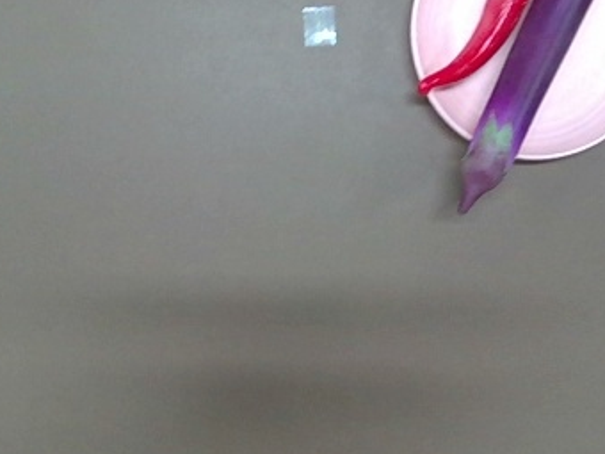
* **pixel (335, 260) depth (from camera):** 22.4 inches
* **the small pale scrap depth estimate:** 21.6 inches
